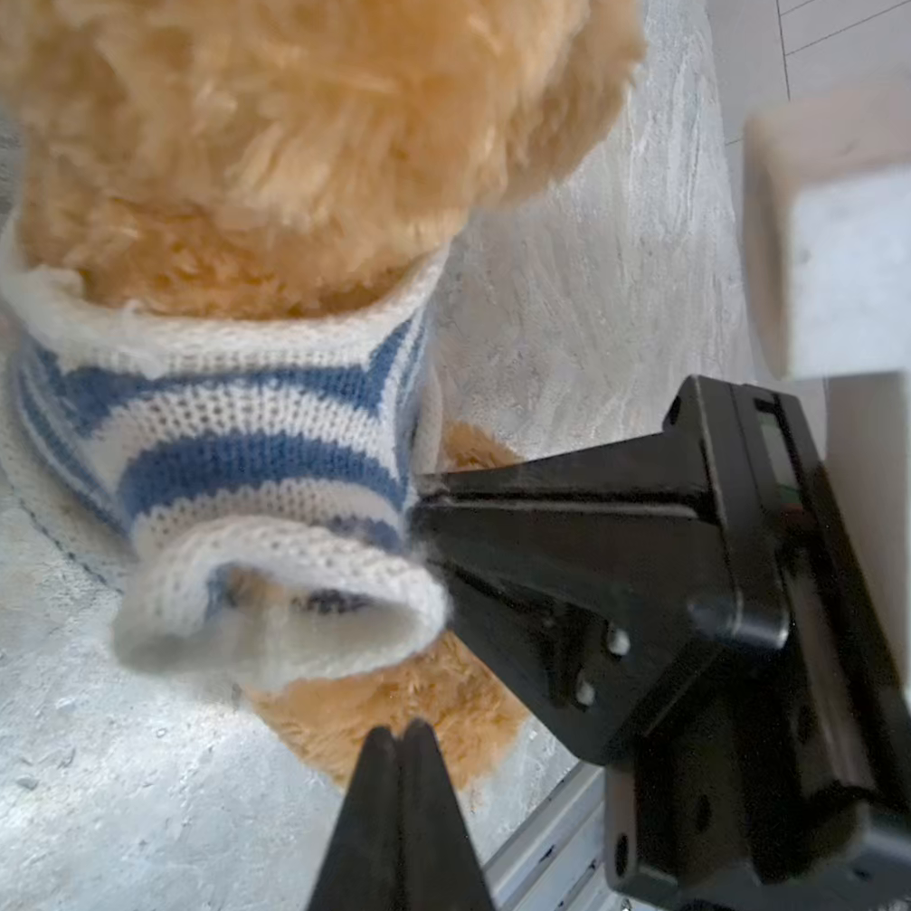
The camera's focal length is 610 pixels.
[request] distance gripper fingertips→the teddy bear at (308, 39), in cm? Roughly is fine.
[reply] 9 cm
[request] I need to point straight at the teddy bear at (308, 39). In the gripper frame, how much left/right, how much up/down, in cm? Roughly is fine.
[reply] 1 cm left, then 9 cm up
